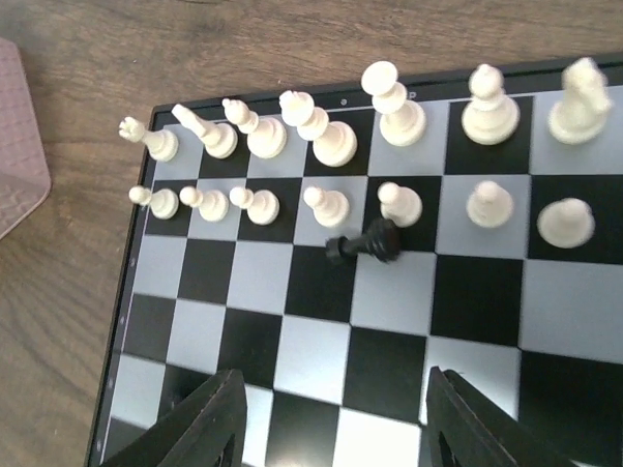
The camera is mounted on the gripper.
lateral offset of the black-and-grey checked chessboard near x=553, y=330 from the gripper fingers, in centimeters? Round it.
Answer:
The left/right gap between the gripper fingers and the black-and-grey checked chessboard measures 7 centimeters right.
